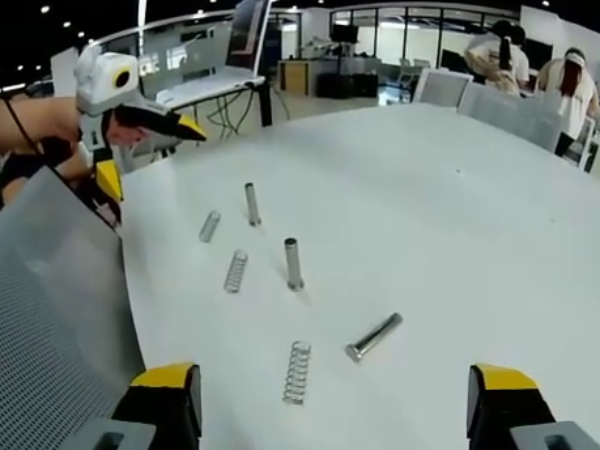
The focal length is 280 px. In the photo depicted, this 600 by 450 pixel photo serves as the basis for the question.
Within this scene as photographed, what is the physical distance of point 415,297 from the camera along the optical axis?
9.99 inches

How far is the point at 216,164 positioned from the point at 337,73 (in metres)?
5.120

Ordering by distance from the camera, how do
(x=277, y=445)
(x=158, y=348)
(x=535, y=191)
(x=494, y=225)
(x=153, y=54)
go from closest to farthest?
(x=277, y=445) < (x=158, y=348) < (x=494, y=225) < (x=535, y=191) < (x=153, y=54)

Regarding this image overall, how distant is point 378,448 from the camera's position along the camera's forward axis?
0.467ft

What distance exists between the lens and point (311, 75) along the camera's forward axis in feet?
15.403

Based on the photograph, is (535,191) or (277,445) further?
(535,191)

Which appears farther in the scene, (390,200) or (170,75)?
(170,75)

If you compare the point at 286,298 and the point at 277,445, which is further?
the point at 286,298

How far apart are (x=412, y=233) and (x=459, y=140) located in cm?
52.9

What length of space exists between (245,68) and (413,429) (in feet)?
2.458

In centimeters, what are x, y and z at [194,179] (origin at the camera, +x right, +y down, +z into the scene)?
(-20.8, -9.1, 51.1)

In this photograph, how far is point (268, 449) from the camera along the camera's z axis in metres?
0.148

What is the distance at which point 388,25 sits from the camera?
463.4cm

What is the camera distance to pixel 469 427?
64mm

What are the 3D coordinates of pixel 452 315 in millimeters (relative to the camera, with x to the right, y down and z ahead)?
(149, 87, 230)

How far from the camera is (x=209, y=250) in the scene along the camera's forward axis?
0.333 m

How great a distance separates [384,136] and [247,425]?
0.680 m

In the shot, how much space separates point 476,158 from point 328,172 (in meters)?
0.392

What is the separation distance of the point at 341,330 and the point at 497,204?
370mm

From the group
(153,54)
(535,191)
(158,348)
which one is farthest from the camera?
(153,54)

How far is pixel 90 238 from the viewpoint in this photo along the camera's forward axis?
30.7 centimetres

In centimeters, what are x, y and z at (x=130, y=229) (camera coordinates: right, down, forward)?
(-27.6, 0.1, 38.9)

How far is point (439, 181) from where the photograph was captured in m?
0.461
